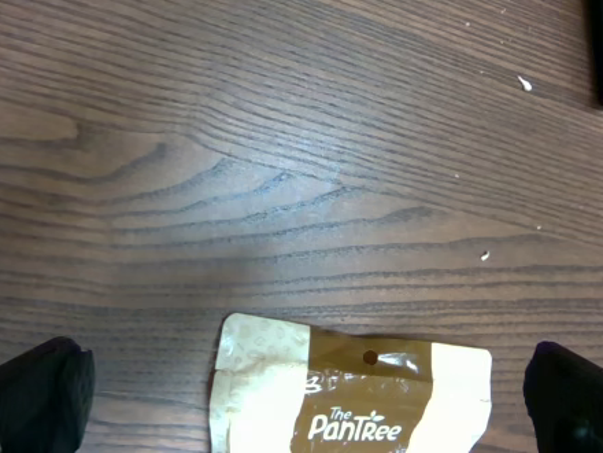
**The packet, left or right of the fingertips, and how much? (Unit: millimeters) Roughly is fine. Count right as positive.**
+12

**Along the gripper's forward direction, how far do the fingertips have left to the packet? (Unit: millimeters) Roughly is fine.**
84

